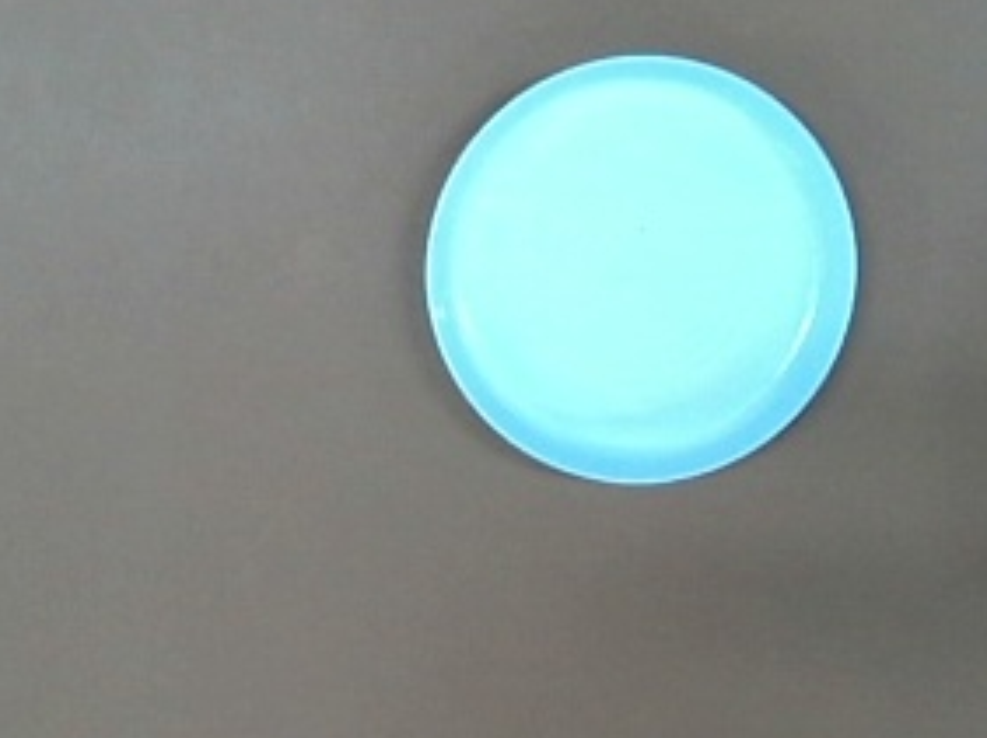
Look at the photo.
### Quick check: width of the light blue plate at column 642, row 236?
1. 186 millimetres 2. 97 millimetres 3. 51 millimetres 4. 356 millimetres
1

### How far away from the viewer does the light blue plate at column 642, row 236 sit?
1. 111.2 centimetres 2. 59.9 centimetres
2

